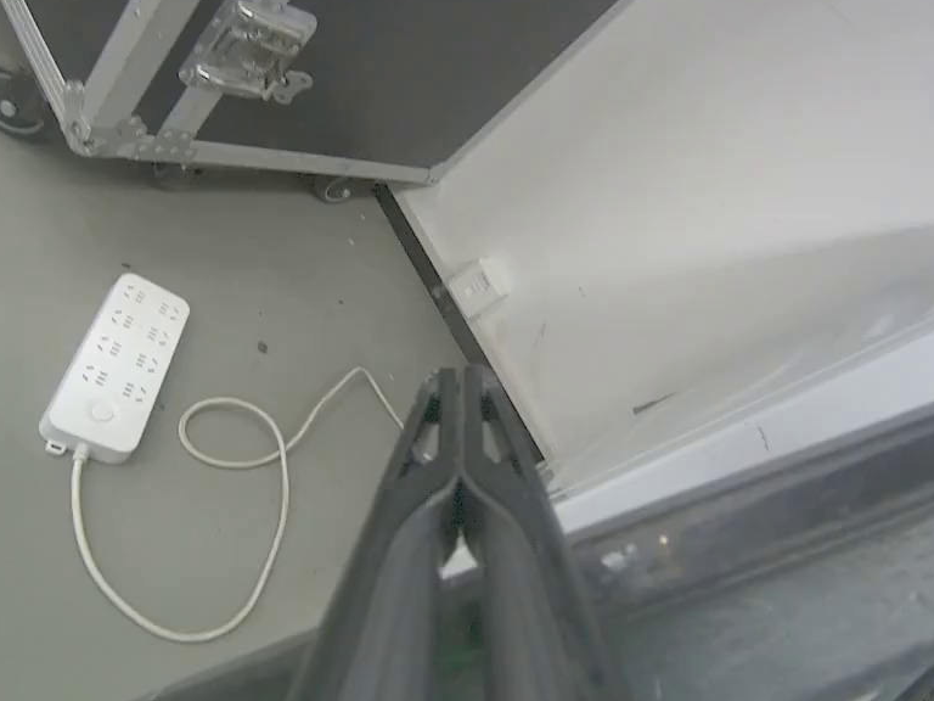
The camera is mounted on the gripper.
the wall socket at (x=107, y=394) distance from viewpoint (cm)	66
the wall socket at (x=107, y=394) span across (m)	0.10
